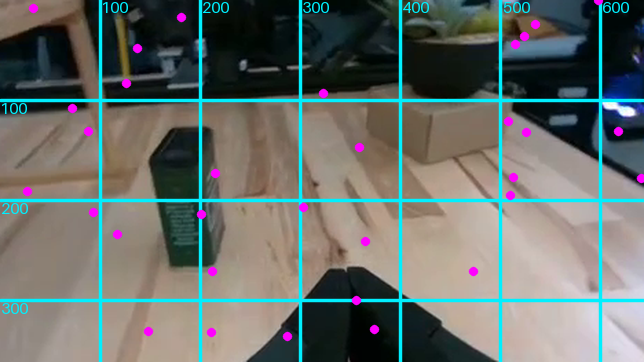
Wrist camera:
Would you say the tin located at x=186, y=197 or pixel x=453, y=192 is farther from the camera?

pixel x=453, y=192

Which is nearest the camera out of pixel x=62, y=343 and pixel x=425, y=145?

pixel x=62, y=343

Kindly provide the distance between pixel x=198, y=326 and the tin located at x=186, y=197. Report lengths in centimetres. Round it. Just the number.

8

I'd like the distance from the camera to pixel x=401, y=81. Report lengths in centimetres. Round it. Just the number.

67

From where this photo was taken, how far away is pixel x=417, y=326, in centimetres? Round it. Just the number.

7

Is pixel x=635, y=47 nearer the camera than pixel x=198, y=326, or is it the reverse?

pixel x=198, y=326

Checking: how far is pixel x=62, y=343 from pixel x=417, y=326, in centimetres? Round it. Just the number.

25

